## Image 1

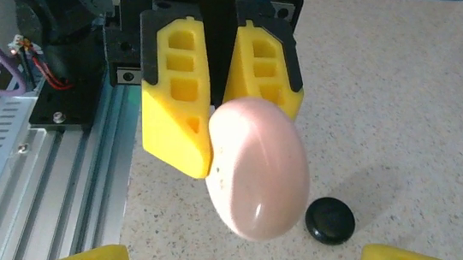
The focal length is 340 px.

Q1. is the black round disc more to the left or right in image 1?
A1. right

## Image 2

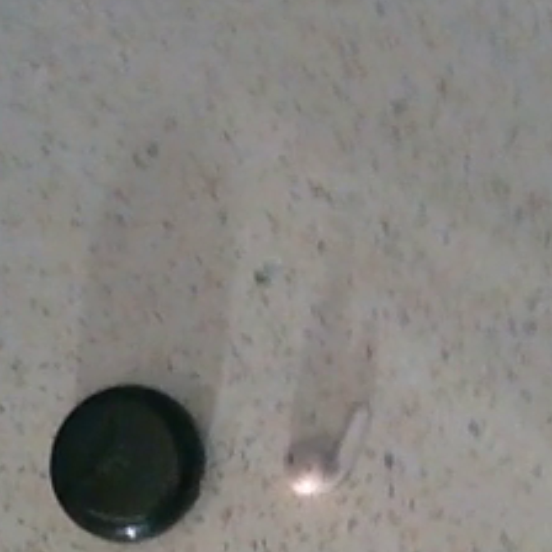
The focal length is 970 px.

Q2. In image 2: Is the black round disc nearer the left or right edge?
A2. left

